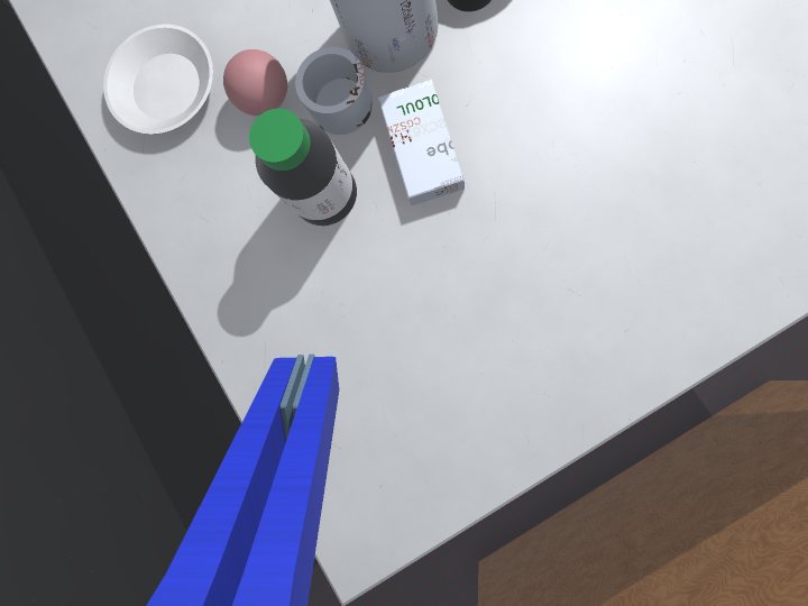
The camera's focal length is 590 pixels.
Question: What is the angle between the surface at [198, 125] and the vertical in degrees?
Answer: 90

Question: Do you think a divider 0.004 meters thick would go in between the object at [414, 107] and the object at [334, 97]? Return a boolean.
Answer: True

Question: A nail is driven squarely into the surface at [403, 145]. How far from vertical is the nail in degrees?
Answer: 0

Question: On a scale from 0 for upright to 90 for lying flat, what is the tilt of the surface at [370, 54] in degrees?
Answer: 0

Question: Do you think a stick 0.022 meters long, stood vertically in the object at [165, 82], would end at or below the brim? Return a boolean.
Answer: False

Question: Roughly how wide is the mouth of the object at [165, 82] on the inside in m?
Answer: 0.078

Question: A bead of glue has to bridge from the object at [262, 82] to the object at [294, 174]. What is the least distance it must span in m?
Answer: 0.041

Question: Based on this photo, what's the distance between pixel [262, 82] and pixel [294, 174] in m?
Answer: 0.098

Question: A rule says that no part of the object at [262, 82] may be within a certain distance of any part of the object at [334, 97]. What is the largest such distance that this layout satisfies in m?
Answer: 0.012

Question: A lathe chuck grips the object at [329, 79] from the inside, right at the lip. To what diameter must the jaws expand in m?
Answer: 0.036

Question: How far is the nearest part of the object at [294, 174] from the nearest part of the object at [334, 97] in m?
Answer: 0.019

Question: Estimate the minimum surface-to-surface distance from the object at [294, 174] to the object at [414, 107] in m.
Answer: 0.032

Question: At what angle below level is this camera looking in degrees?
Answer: 79

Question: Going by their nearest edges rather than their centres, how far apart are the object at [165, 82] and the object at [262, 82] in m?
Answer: 0.016

